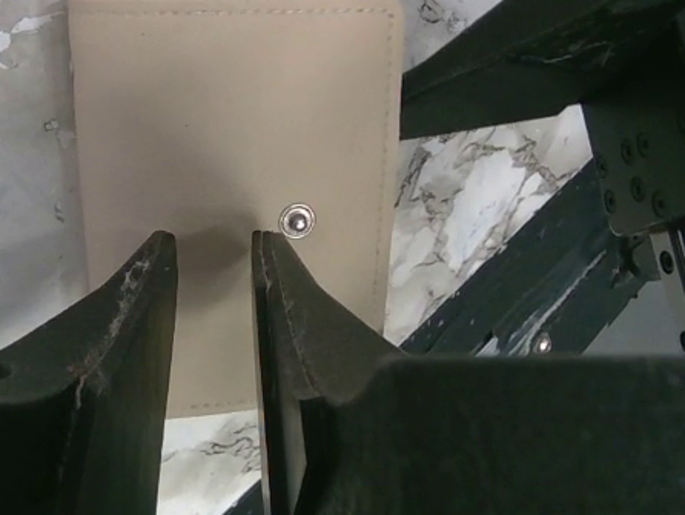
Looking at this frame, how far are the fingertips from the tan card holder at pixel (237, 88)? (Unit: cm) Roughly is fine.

It measures 4 centimeters.

